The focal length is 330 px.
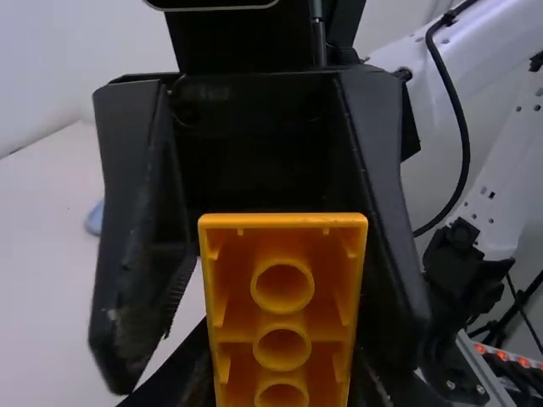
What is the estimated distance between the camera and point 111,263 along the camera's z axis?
0.061 m

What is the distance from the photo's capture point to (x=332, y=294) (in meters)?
0.074

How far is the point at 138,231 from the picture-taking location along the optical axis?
0.066 meters

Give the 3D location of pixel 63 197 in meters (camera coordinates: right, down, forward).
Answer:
(-0.357, -0.014, 0.543)

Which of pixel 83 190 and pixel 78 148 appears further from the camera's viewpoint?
pixel 78 148

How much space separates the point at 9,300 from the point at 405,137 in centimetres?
42.9

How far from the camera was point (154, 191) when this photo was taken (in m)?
0.076

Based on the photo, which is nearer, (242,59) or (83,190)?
(242,59)

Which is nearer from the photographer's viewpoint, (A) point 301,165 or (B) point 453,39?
(A) point 301,165

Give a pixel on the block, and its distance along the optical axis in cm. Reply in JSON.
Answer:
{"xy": [282, 317], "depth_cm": 7.2}

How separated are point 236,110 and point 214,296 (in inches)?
2.58

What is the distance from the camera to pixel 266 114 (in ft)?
0.368

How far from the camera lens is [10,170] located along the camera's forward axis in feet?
1.853

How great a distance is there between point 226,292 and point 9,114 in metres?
0.737

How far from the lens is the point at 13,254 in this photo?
411 mm

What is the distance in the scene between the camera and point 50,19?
64.3 centimetres

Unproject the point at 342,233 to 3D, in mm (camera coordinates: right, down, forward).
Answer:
(13, 5, 67)

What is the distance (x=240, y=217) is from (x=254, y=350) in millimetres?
29
